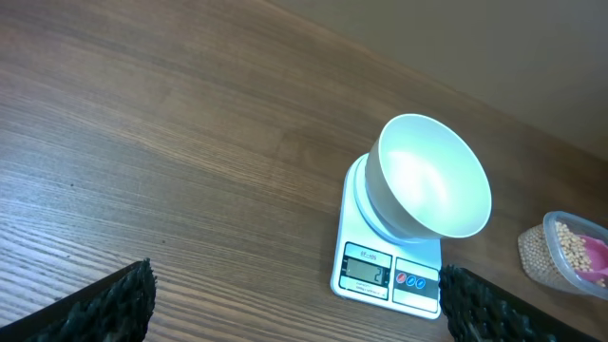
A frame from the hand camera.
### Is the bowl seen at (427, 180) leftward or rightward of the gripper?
Looks like right.

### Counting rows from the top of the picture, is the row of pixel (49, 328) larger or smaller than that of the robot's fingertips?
The row number is larger for pixel (49, 328).

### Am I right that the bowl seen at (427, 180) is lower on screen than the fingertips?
No.

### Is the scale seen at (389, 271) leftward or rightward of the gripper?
Looks like right.

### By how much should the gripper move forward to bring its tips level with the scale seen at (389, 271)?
218 millimeters or so.

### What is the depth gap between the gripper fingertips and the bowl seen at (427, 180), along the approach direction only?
Roughly 321 millimeters.

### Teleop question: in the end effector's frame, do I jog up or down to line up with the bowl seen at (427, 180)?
The gripper should go down.

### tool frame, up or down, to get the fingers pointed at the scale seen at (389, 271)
Go down.

